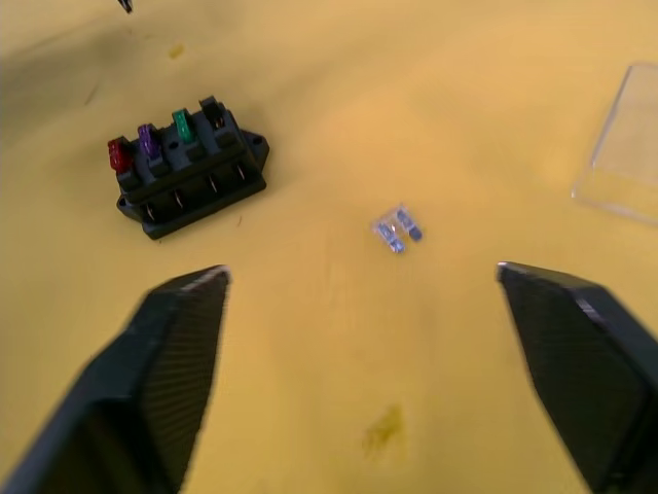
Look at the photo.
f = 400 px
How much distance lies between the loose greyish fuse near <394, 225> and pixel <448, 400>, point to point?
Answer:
7 cm.
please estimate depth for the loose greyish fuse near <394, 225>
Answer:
17 cm.
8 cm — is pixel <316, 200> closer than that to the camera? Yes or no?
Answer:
No.
